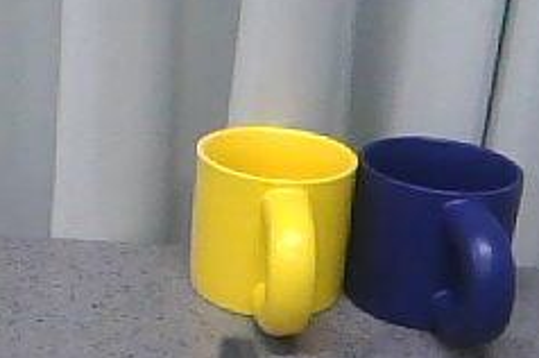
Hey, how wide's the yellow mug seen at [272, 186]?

I'd say 84 millimeters.

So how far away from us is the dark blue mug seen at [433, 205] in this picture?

The dark blue mug seen at [433, 205] sits about 571 millimeters away.

